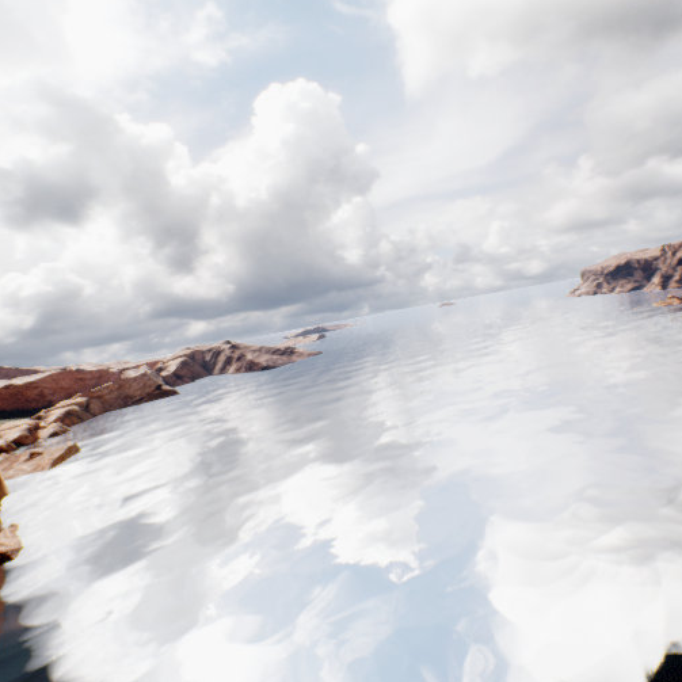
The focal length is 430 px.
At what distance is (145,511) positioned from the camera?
131 feet

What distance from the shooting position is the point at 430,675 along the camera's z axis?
1709 centimetres

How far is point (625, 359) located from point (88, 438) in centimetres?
8681

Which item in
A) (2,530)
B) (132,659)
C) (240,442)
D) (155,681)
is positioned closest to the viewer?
(155,681)

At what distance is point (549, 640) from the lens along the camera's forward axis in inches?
682

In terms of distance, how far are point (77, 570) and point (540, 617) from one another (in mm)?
29579

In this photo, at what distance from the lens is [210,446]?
57279 millimetres

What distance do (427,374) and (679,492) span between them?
5105 cm

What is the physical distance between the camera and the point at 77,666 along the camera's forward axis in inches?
878

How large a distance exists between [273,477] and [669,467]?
31.1 metres

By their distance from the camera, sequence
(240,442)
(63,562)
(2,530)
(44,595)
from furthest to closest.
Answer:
(240,442) → (2,530) → (63,562) → (44,595)

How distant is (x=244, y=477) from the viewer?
141ft

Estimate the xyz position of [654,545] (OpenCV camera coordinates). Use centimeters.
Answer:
(1529, 994, 2106)

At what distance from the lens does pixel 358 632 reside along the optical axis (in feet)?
66.1

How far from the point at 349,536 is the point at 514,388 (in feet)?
114

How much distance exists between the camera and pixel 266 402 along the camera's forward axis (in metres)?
80.8

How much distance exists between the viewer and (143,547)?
33.2 metres

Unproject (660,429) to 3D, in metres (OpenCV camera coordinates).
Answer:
(25.59, 7.03, 33.80)

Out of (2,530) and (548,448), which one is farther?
(2,530)

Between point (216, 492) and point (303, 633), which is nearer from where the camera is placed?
point (303, 633)

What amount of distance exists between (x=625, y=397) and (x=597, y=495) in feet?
69.2

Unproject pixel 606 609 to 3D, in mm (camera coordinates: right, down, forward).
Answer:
(10960, 10993, 18093)
